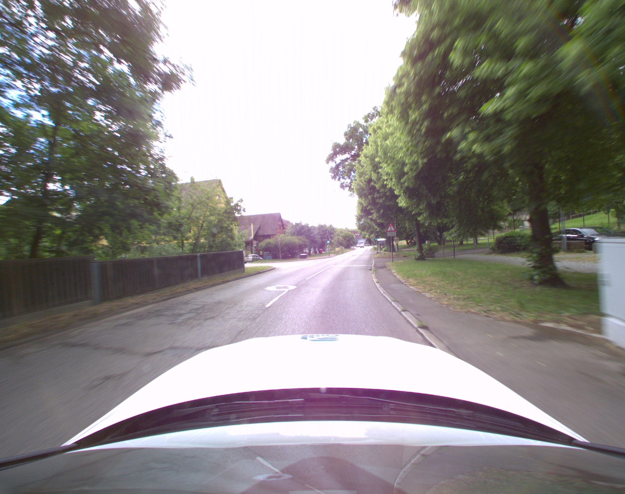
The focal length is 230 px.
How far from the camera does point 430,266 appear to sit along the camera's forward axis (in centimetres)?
1298

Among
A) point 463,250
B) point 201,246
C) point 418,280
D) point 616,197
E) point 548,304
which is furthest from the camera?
point 463,250

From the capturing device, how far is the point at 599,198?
12.6 ft

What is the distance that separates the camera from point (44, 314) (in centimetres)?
451

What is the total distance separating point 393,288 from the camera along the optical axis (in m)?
7.97

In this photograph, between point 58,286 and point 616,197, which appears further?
point 58,286

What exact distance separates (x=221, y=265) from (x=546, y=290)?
1145 cm

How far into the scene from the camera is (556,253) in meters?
14.3

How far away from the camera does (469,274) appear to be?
8.92 m

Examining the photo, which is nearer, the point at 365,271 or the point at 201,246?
the point at 365,271

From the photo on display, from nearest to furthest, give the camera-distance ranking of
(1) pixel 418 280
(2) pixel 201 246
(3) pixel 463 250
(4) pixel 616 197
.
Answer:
1. (4) pixel 616 197
2. (1) pixel 418 280
3. (2) pixel 201 246
4. (3) pixel 463 250

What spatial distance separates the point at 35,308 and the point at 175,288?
3674 millimetres

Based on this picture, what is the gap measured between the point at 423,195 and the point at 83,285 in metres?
9.41

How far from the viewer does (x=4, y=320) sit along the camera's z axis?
399cm

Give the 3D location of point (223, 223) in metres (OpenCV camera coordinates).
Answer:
(-6.04, -1.43, 15.16)

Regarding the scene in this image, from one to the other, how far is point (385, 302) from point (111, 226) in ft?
34.6

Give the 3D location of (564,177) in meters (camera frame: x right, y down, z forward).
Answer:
(7.84, -2.13, 7.40)

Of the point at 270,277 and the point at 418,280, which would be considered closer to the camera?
the point at 418,280

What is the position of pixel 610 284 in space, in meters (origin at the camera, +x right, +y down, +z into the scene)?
(3.70, 0.48, 2.95)

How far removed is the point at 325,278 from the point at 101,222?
30.5 ft

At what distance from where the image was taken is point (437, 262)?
48.4 ft

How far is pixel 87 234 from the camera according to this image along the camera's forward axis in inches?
319

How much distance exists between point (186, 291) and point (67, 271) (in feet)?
10.7
